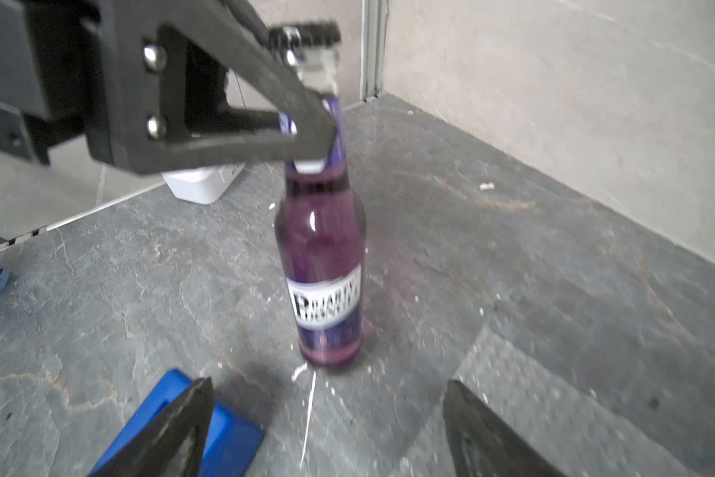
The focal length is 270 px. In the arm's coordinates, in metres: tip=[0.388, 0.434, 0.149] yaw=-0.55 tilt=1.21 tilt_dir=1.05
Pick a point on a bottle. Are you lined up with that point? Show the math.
Bottle: pixel (319, 224)
Where the gripper would land if it went straight down: (342, 448)
Error right in the image ≈ -0.007 m
Error up in the image ≈ 0.060 m
Image right, in the arm's axes = (cos(yaw), sin(yaw)) = (cos(-0.55), sin(-0.55)) = (0.853, -0.523)
Image up, in the arm's axes = (-sin(yaw), cos(yaw)) = (0.523, 0.853)
Move = error right × image right + error up × image up = -0.007 × (0.853, -0.523) + 0.060 × (0.523, 0.853) = (0.025, 0.055) m
Goal = tip + move = (0.388, 0.434) + (0.025, 0.055) = (0.413, 0.489) m
Length of the move = √(0.025² + 0.055²) = 0.060 m
Lined up (within 0.02 m)? 0.060 ≥ 0.02, so no
